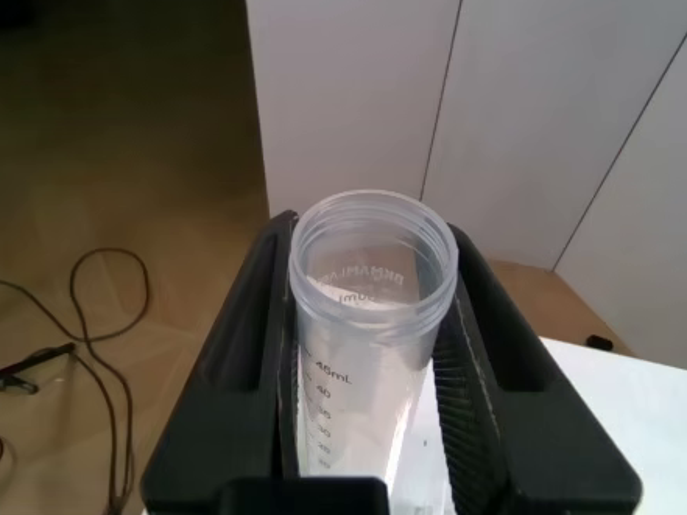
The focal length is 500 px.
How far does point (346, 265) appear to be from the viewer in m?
0.113

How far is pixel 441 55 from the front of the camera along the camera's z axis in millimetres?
1017

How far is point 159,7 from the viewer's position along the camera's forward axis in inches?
93.91

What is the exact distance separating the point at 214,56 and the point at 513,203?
1.490m

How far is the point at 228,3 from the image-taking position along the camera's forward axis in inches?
94.65

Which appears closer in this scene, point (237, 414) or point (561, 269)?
point (237, 414)

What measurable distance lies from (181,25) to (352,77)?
1.636m

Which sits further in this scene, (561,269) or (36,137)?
(36,137)

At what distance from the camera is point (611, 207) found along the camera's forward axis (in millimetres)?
1184

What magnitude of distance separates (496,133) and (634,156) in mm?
283

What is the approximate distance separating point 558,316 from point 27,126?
6.375 feet

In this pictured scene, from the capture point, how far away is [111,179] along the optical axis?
166.9 cm

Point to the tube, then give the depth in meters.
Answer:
(369,324), 0.091 meters

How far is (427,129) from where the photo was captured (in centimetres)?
115.8

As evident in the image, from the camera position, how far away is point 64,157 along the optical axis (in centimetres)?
173.1

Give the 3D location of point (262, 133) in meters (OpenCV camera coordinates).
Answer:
(-0.180, -0.275, 1.099)

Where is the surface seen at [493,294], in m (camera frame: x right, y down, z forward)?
(0.029, 0.007, 0.099)

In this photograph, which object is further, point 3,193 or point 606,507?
point 3,193
